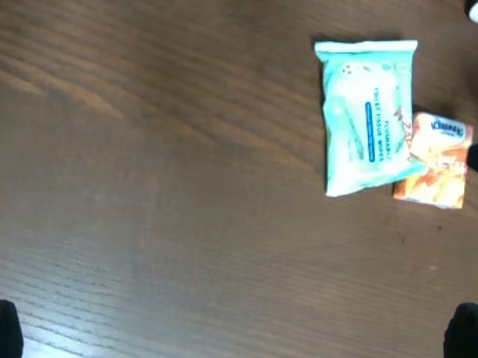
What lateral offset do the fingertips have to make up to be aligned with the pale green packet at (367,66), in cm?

right: 11.2 centimeters

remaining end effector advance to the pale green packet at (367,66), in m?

approx. 0.299 meters

